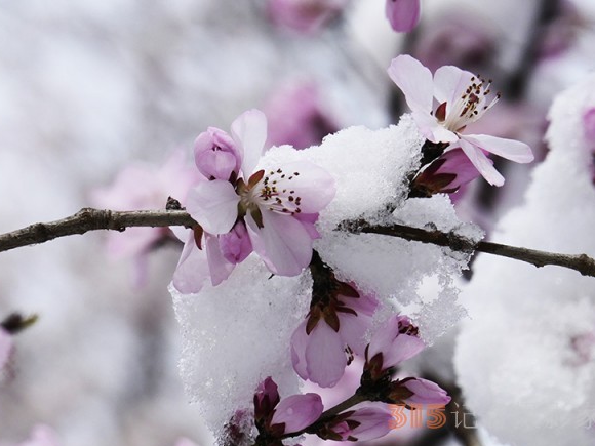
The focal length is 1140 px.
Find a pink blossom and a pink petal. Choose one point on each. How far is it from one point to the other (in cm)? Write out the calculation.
Pink blossom: pixel (258, 206), depth ≈ 24.6 cm
Pink petal: pixel (502, 147), depth ≈ 25.1 cm
Offset across the image ≈ 5.6 cm
Depth offset = 25.1 - 24.6 = 0.5 cm
Straight-line distance = √(offset across the image² + depth offset²) = √(5.6² + 0.5²) = 5.6 cm
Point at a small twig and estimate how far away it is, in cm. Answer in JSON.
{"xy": [16, 242], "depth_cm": 23.3}
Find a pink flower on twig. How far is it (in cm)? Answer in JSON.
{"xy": [454, 112], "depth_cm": 26.2}
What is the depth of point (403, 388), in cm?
26.1
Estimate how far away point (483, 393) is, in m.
0.337
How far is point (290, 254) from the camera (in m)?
0.237
